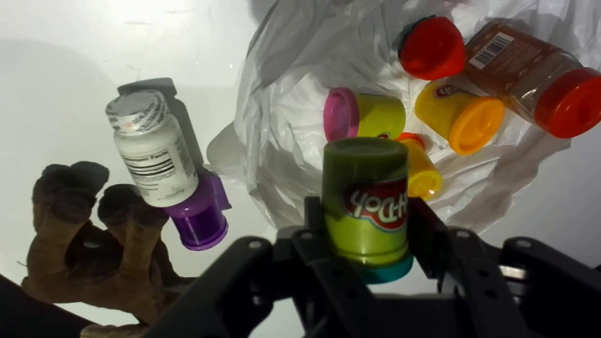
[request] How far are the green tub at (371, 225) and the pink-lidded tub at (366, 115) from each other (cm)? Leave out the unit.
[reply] 14.7
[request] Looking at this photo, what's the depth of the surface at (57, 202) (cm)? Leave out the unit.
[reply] 26.2
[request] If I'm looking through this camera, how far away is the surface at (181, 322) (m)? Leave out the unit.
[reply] 0.084
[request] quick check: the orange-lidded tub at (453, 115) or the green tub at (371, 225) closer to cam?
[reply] green tub
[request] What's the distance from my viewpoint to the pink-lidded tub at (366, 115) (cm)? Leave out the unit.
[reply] 26.8
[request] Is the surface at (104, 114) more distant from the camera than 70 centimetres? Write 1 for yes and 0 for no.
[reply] 0
